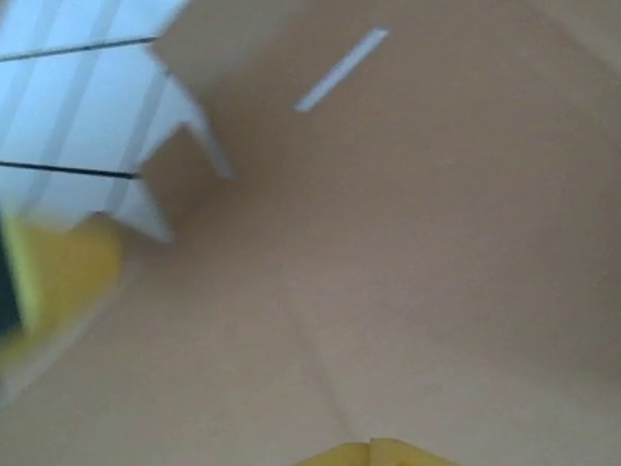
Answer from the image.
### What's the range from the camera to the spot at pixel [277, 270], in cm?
~27.7 cm

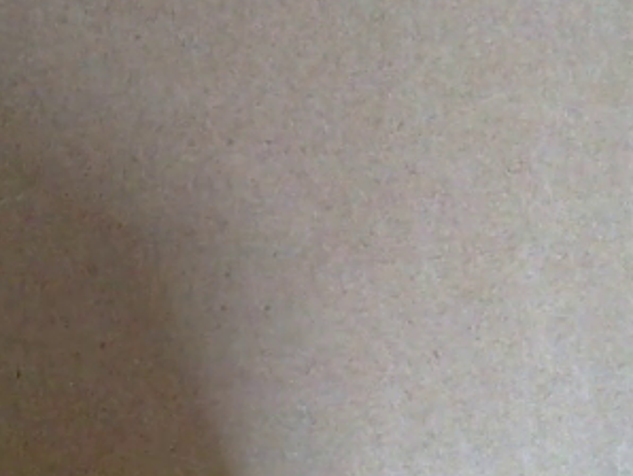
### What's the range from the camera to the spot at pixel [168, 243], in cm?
~8.4 cm

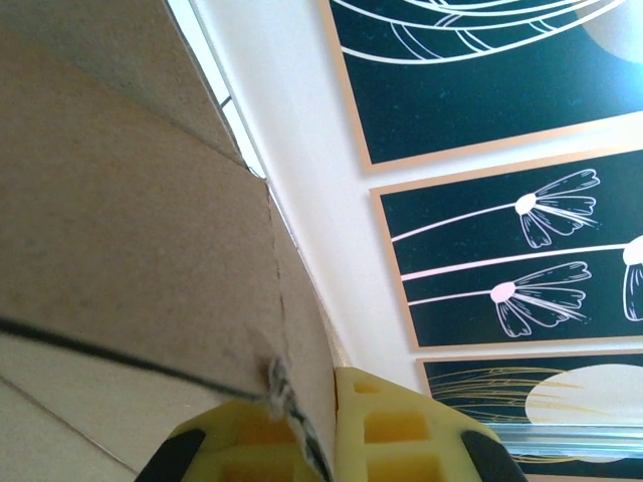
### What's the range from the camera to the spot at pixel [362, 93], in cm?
~41.6 cm

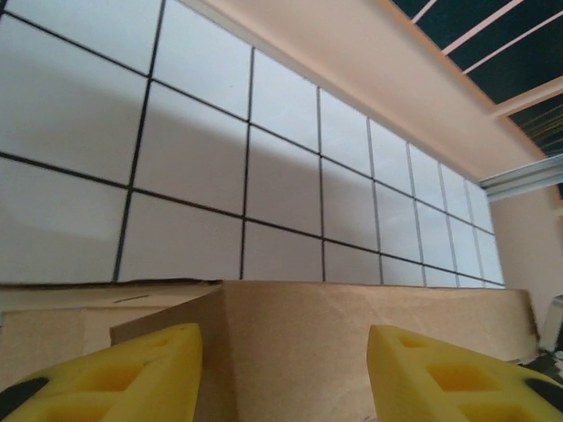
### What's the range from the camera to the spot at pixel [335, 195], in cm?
~40.8 cm

